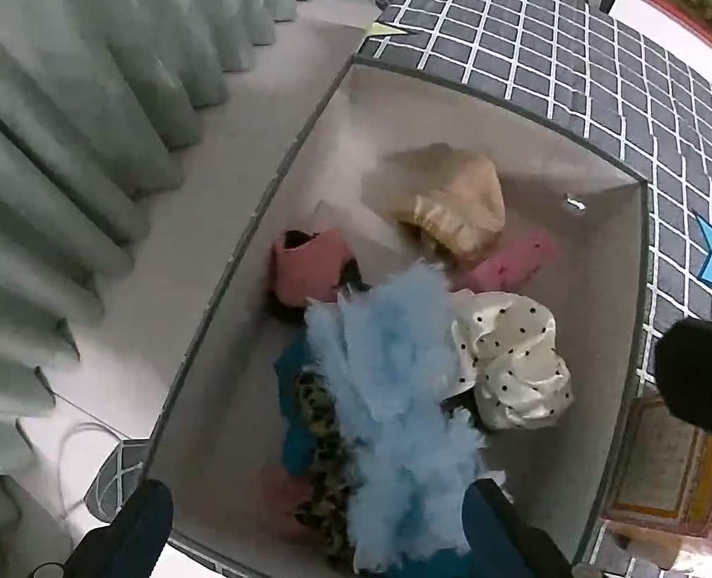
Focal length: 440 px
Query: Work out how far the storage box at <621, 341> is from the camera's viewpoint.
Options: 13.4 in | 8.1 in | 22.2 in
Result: 8.1 in
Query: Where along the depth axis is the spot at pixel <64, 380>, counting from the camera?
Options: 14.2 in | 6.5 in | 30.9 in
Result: 30.9 in
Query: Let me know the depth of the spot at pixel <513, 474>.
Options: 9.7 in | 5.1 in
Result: 9.7 in
